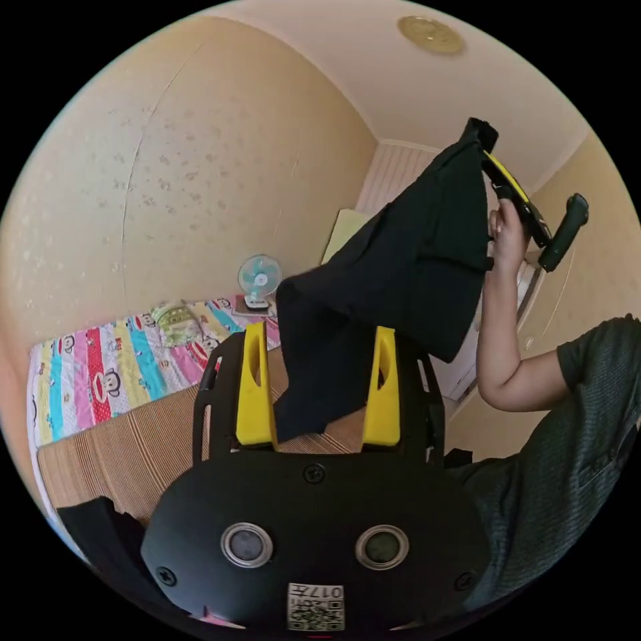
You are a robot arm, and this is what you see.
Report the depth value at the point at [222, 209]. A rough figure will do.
1.09 m.
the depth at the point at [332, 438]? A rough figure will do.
0.79 m.
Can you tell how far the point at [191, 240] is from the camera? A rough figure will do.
1.03 m.
